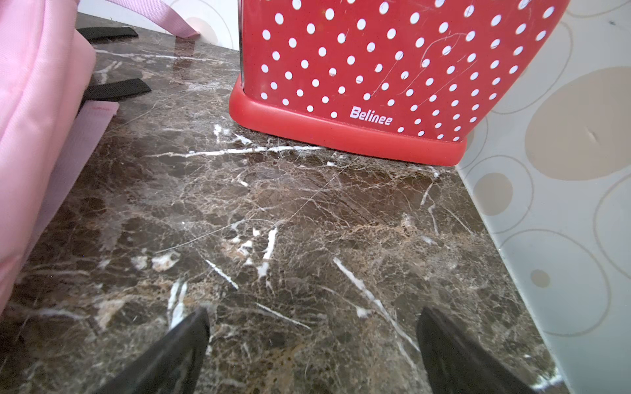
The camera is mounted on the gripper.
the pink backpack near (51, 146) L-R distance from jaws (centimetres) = 15.3 to the left
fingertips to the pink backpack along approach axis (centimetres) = 6.2
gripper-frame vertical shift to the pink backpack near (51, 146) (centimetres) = 5.5 up
